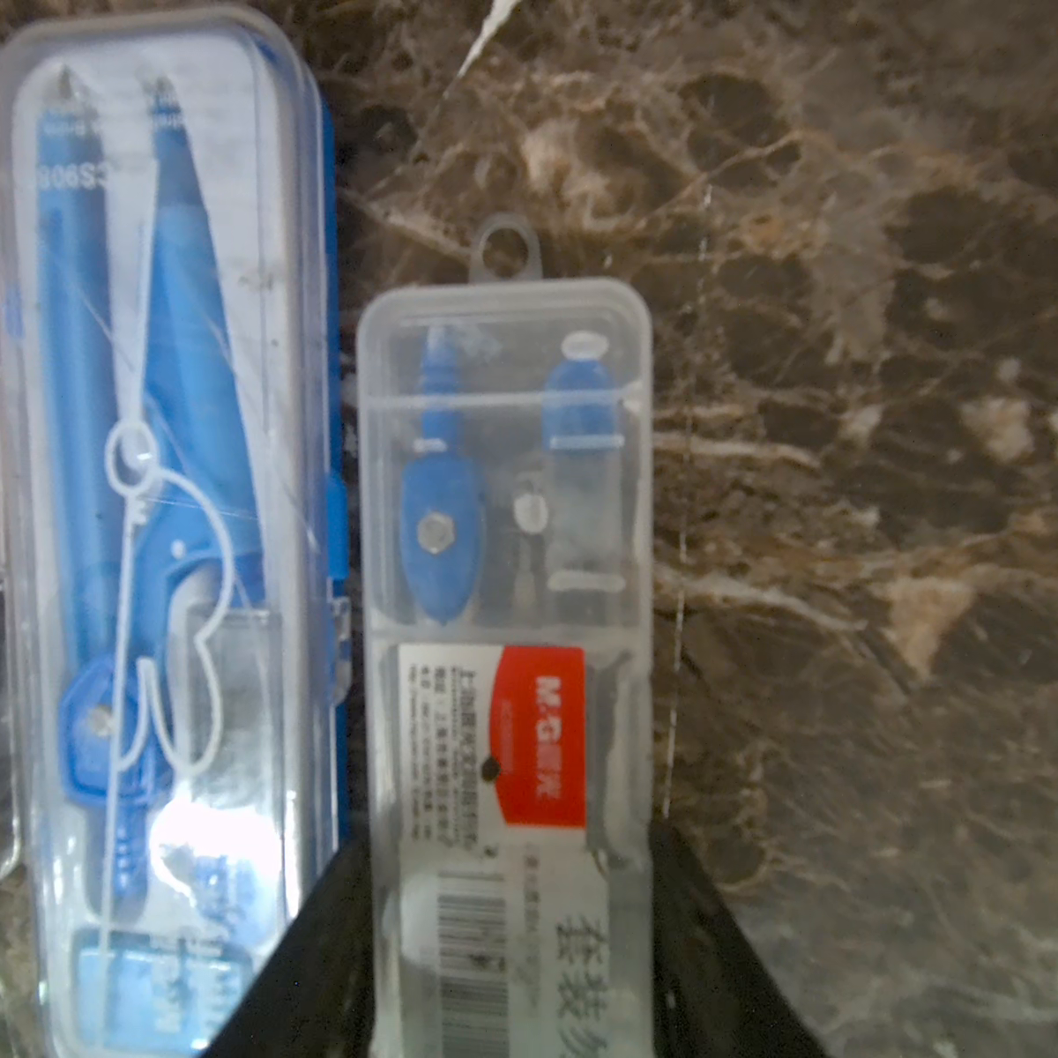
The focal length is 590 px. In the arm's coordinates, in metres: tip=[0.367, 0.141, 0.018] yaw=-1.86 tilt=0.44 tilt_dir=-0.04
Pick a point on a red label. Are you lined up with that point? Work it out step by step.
Red label: pixel (540, 747)
Spot straight below the gripper: (513, 862)
Offset right in the image ~ 0.005 m
Offset up in the image ~ 0.022 m
Image right, in the arm's axes = (cos(yaw), sin(yaw)) = (cos(-1.86), sin(-1.86)) = (-0.285, -0.958)
Image up, in the arm's axes = (-sin(yaw), cos(yaw)) = (0.958, -0.285)
Move = offset right * image right + offset up * image up = 0.005 * (-0.285, -0.958) + 0.022 * (0.958, -0.285) = (0.020, -0.011) m
Goal = tip + move = (0.367, 0.141) + (0.020, -0.011) = (0.387, 0.130) m
Distance to move = sqrt(0.020**2 + (-0.011)**2) = 0.023 m
Lined up (within 0.02 m)? 0.023 >= 0.02, so no
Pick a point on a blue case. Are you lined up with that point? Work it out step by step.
Blue case: pixel (157, 119)
Spot straight below the gripper: (513, 862)
Offset right in the image ~ -0.051 m
Offset up in the image ~ 0.106 m
Image right, in the arm's axes = (cos(yaw), sin(yaw)) = (cos(-1.86), sin(-1.86)) = (-0.285, -0.958)
Image up, in the arm's axes = (-sin(yaw), cos(yaw)) = (0.958, -0.285)
Move = offset right * image right + offset up * image up = -0.051 * (-0.285, -0.958) + 0.106 * (0.958, -0.285) = (0.116, 0.019) m
Goal = tip + move = (0.367, 0.141) + (0.116, 0.019) = (0.483, 0.160) m
Distance to move = sqrt(0.116**2 + 0.019**2) = 0.118 m
Lined up (within 0.02 m)? 0.118 >= 0.02, so no
